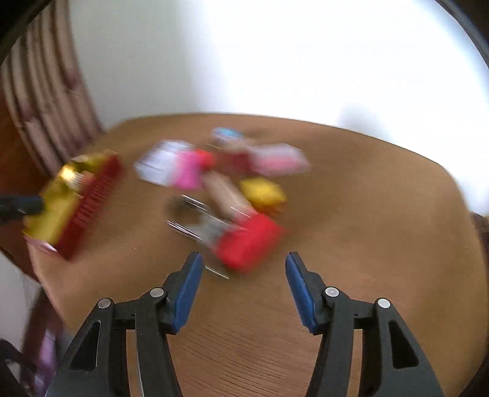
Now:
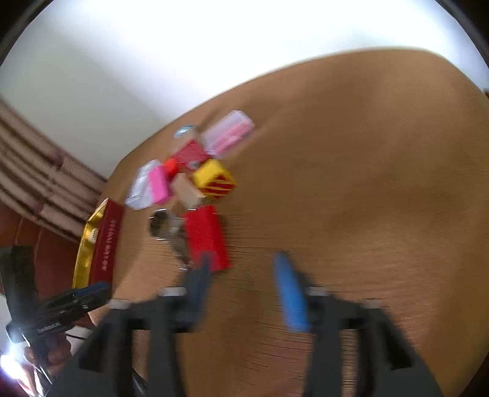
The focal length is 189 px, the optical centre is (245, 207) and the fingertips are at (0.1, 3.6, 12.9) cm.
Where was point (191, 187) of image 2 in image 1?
[231, 192]
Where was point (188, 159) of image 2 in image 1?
[231, 163]
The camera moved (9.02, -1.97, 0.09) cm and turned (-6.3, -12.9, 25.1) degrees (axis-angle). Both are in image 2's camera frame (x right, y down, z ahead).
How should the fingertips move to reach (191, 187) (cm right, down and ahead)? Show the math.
In image 1: (231, 192)
Lens distortion: small
Corrected for the turn = (231, 192) rotated by (6.3, 12.9, -25.1) degrees = (263, 170)
Parallax in x = 263 - 191 = 72 px
Pixels from centre = 263 - 245 = 18 px
Depth = (focal length × move right - pixels from centre × move ahead) / parallax = (189 × 9.02 - 18 × 0.09) / 72 = (1704.78 - 1.62) / 72 = 1703.16 / 72 = 23.7 cm
Right of the camera ≈ -7.0 cm
Down from the camera ≈ -2.7 cm
Offset = (right, down, depth) - fingertips = (-7.0, -2.7, 23.7) - (0.1, 3.6, 12.9) = (-7.1, -6.3, 10.8) cm
Between the fingers? no
